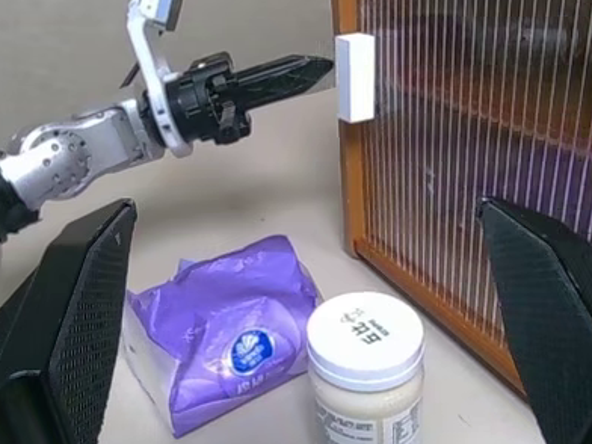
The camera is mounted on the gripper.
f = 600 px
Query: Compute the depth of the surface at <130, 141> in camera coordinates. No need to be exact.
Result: around 16 in
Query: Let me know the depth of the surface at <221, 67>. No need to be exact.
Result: around 15 in
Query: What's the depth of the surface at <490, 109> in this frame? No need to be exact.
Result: around 11 in
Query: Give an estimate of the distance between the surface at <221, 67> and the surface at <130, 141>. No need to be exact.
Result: around 3 in
